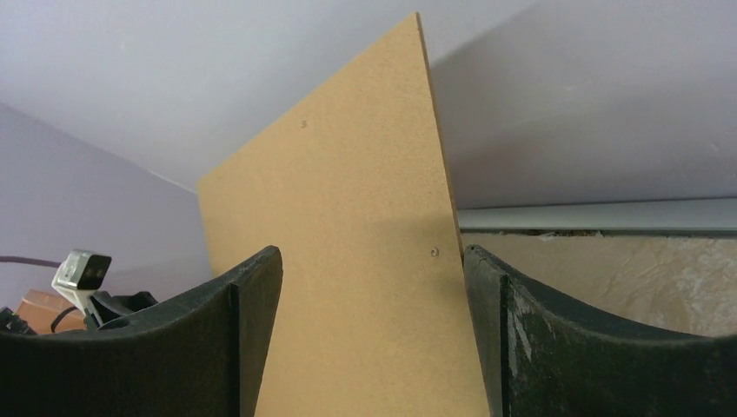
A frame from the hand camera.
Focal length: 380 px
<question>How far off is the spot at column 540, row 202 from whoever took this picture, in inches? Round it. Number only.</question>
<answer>12</answer>
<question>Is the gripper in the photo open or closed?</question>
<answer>It is open, with a wide gap between its two dark fingers.</answer>
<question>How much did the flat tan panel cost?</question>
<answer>The photo can't tell us what the panel cost.</answer>
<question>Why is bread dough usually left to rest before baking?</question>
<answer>Resting gives the yeast time to produce gas, which makes the dough rise.</answer>
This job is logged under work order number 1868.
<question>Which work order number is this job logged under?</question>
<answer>Work order 1868.</answer>
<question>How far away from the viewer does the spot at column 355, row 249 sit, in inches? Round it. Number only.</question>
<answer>8</answer>
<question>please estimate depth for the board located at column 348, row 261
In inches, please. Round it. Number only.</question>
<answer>9</answer>
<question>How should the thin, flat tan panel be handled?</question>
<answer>Hold it by the edges without bending it.</answer>
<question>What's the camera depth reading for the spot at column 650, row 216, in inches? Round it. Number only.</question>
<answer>10</answer>
